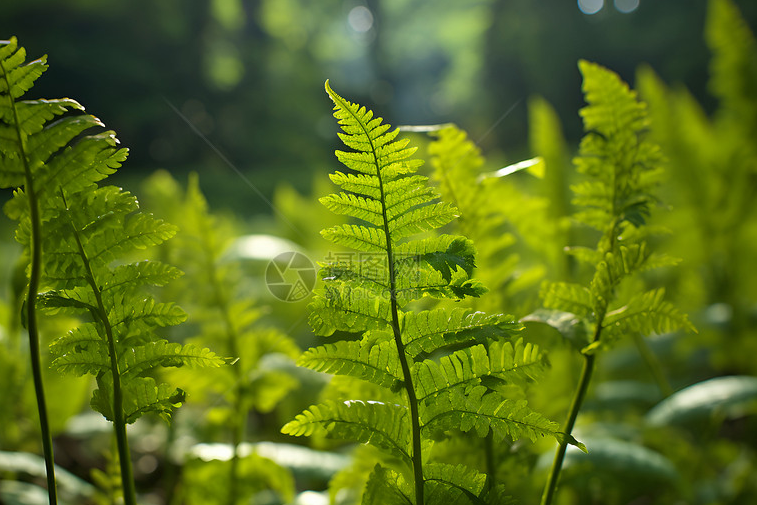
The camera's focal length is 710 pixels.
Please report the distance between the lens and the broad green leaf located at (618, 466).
59.6 cm

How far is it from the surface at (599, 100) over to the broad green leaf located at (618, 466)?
30.6 cm

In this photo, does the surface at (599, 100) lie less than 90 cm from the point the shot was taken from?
Yes

